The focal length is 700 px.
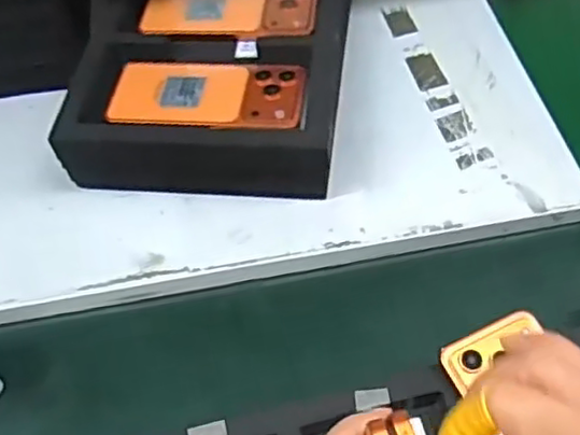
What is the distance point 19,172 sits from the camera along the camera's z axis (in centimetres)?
64.5

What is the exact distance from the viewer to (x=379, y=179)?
598 mm

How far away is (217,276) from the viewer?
54.3 cm

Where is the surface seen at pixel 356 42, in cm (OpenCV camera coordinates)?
(6.8, -17.3, 72.9)

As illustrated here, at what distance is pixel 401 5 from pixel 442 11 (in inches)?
1.73

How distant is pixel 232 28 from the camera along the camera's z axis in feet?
2.191

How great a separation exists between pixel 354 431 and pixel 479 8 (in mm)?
561

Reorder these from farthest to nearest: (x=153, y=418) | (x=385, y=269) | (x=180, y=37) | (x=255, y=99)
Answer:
1. (x=180, y=37)
2. (x=255, y=99)
3. (x=385, y=269)
4. (x=153, y=418)

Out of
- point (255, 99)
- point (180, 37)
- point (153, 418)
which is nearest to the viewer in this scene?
point (153, 418)

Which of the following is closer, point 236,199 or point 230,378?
point 230,378

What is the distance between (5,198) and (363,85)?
0.340 meters

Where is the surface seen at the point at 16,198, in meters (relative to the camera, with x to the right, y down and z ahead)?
(-0.239, -0.015, 0.625)

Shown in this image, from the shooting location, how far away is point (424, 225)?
1.841 feet

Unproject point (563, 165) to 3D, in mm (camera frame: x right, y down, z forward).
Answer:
(232, -43, 594)

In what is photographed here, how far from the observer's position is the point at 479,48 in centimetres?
70.1

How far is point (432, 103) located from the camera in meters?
0.658

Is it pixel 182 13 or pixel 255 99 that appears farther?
pixel 182 13

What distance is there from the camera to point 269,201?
59.6cm

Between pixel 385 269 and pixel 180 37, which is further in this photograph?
pixel 180 37

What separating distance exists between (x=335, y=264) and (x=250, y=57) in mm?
210

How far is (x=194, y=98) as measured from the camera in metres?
0.604

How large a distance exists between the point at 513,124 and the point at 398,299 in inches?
8.18

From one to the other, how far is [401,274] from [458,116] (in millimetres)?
181
